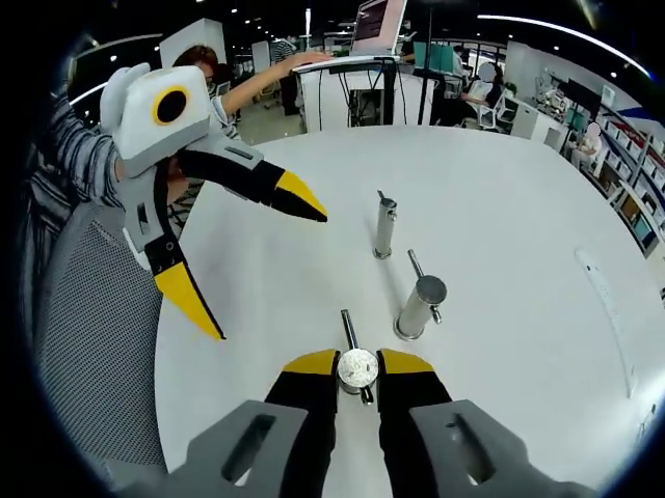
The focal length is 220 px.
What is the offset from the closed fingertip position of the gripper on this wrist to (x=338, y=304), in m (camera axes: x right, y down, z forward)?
(-0.010, -0.018, 0.061)

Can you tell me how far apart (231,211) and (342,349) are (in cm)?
23.6

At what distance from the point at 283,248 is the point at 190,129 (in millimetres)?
152

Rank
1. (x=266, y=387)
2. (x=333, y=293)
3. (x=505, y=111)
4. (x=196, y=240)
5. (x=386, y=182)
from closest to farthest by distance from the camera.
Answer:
(x=266, y=387)
(x=333, y=293)
(x=196, y=240)
(x=386, y=182)
(x=505, y=111)

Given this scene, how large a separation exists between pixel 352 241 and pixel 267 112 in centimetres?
410.3

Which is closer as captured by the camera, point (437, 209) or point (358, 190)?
point (437, 209)

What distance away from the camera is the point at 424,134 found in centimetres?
42.5

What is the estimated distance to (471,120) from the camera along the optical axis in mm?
1655

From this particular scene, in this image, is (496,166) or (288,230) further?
(496,166)

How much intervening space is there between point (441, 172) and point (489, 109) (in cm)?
226.2

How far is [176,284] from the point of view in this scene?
9.5 centimetres

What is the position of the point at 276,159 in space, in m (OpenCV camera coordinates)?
(-0.125, -0.172, 0.359)

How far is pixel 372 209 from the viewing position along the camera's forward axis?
26.1 centimetres

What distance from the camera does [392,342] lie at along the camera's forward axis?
0.534ft

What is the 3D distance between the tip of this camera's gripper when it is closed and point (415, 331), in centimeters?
5.5

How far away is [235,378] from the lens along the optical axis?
14.3 centimetres

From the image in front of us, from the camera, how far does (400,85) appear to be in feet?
4.671

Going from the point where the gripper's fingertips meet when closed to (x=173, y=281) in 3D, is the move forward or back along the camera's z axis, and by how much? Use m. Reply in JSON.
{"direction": "back", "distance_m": 0.031}

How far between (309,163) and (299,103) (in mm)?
3227

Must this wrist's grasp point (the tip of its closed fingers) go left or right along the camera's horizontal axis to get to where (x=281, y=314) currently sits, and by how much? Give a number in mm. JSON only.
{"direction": "left", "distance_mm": 60}

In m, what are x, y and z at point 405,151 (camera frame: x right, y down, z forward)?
(0.110, -0.187, 0.361)

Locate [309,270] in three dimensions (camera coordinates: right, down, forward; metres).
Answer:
(-0.035, 0.016, 0.210)

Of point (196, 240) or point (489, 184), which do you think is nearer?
point (196, 240)

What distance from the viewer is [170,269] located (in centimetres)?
9.5

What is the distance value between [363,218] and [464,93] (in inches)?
91.39

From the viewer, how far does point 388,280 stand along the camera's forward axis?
199 millimetres

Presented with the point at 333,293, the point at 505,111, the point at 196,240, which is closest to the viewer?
the point at 333,293
